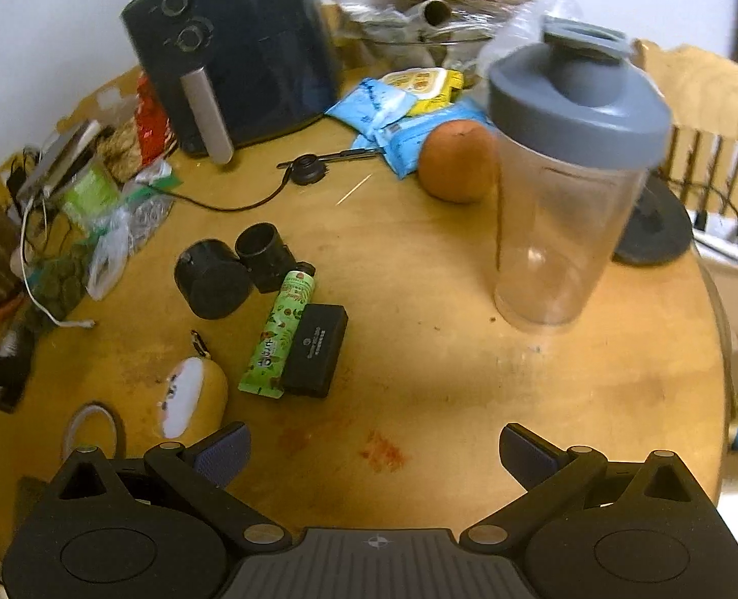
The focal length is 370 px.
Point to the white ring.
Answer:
[91,427]

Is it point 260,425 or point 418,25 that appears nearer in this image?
point 260,425

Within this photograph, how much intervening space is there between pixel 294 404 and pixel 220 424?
57 millimetres

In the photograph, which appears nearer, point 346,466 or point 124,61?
point 346,466

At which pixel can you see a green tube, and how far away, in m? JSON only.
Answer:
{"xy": [278, 330], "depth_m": 0.276}

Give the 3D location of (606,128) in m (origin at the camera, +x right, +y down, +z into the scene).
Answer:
(0.088, -0.067, 0.114)

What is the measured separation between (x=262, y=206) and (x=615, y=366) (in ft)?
1.216

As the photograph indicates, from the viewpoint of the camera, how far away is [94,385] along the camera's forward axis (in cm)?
30.7

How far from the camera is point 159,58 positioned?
365mm

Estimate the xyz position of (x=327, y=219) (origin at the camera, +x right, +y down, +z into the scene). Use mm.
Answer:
(-41, -79, 368)

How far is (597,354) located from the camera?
0.775 feet

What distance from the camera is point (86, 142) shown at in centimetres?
42.1

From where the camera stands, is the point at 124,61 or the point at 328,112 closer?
the point at 328,112

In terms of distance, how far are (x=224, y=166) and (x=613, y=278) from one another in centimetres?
48.4

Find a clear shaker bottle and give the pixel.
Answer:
(558, 182)

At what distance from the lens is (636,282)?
0.262 meters

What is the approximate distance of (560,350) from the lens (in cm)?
24.5

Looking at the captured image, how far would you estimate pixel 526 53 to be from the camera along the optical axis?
0.139 m

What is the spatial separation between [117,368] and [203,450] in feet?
0.988

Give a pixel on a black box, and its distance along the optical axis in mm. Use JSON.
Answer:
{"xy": [314, 348], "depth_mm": 265}

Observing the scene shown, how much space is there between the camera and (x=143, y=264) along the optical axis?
1.297 ft
